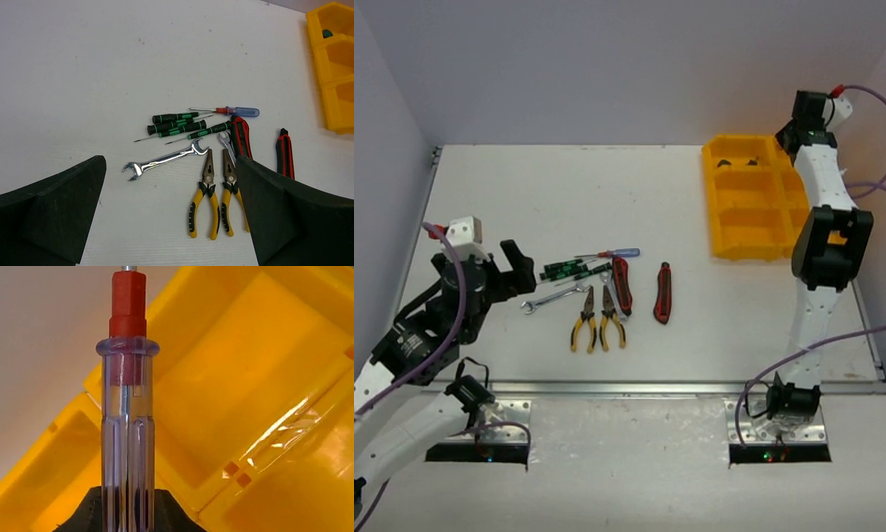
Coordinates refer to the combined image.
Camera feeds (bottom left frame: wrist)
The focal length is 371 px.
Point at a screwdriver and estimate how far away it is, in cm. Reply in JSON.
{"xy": [128, 450], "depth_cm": 12.4}
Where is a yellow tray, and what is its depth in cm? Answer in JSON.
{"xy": [278, 355], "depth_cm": 28.3}
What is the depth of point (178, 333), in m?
0.28
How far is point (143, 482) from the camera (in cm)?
12.6
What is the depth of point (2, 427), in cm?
31.0
